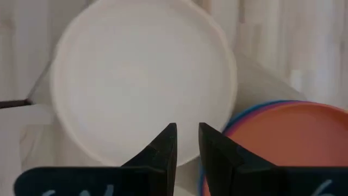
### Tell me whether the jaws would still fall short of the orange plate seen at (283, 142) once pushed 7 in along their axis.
No

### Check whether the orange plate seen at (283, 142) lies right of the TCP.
Yes

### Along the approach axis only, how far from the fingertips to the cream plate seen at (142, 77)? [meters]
0.122 m

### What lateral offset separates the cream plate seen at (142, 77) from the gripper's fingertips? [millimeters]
49 mm left

